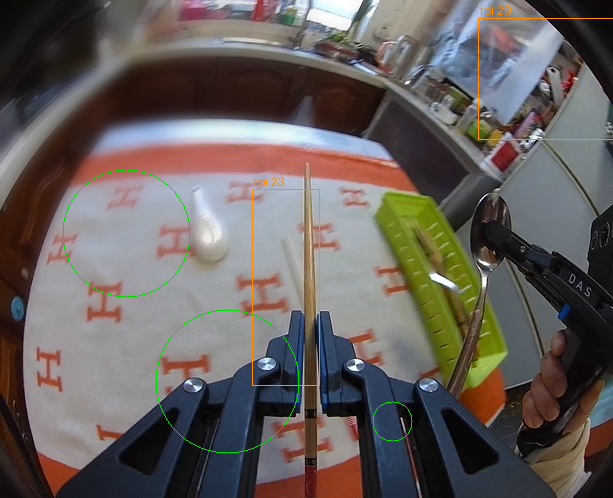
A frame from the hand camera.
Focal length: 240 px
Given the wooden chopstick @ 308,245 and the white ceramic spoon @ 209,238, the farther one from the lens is the white ceramic spoon.
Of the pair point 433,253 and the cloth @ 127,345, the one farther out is point 433,253.
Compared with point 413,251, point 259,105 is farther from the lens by 52.2 cm.
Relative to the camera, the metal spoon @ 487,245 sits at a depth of 14.5 cm.
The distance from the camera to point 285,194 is 32.3 cm.
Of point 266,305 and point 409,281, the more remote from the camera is point 409,281.
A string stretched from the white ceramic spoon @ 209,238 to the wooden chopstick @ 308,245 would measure 13.6 cm.
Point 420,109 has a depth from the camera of 66.4 cm.
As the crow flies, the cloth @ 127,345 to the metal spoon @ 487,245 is 32.3 cm.
